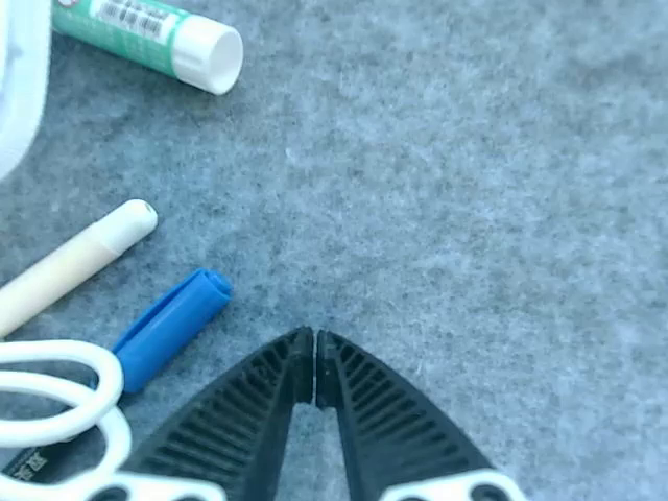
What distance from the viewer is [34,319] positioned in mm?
147

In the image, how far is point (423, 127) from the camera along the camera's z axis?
0.146 m

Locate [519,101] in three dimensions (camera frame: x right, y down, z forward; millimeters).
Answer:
(53, -46, 145)

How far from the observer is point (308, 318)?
0.139 m

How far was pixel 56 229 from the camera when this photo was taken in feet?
0.497

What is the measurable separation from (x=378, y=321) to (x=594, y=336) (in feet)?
0.202

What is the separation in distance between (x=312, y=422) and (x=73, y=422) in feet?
0.205

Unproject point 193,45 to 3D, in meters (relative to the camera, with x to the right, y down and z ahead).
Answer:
(-0.044, -0.060, 0.138)

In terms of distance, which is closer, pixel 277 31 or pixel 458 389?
pixel 458 389

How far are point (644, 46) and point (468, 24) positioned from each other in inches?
2.14

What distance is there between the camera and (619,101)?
0.143 m

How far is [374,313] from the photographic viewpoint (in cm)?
13.8

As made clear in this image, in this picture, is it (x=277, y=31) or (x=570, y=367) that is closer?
(x=570, y=367)

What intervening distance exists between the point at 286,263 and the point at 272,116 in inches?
1.90

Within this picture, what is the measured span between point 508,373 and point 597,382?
0.97 inches

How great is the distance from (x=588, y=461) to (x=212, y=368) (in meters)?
0.110

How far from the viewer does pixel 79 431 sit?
0.125m

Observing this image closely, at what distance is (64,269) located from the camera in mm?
140

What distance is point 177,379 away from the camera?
140 mm

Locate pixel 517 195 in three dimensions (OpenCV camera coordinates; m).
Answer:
(0.051, -0.016, 0.140)

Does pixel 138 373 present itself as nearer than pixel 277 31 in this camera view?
Yes
